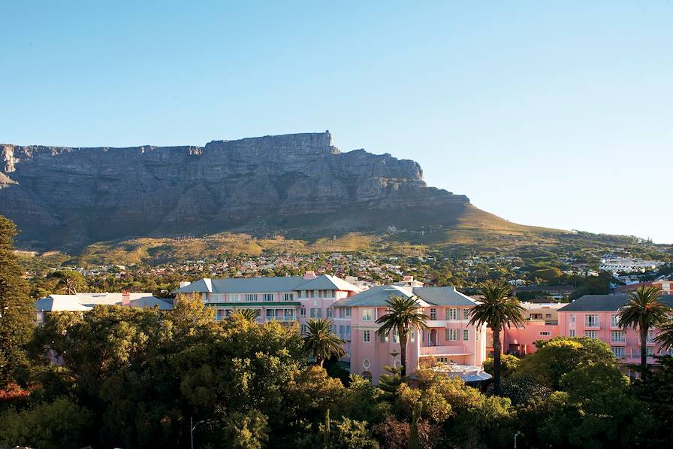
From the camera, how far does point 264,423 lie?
5338cm

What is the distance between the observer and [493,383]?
6359 cm

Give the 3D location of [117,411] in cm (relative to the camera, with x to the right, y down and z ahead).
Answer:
(-1588, 1357, 5706)

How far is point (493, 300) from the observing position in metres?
61.4

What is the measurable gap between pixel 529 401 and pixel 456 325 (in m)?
14.8

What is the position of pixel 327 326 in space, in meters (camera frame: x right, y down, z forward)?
(-0.73, 8.55, 66.38)

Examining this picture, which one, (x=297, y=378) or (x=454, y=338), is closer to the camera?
(x=297, y=378)

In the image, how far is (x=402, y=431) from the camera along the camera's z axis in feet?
173

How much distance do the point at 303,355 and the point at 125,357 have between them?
13.6 meters

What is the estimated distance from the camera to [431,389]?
2207 inches

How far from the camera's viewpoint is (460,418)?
5478 cm

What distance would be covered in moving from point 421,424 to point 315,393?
8524mm

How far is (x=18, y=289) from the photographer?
73438 mm

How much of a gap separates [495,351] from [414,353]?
7.53 meters

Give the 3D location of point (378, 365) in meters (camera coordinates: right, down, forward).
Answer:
(3.65, 12.16, 67.75)

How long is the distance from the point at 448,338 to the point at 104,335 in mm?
30102

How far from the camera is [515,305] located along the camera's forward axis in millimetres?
61906

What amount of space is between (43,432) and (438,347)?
108ft

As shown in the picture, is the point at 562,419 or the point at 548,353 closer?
the point at 562,419

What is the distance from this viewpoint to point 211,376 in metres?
56.4
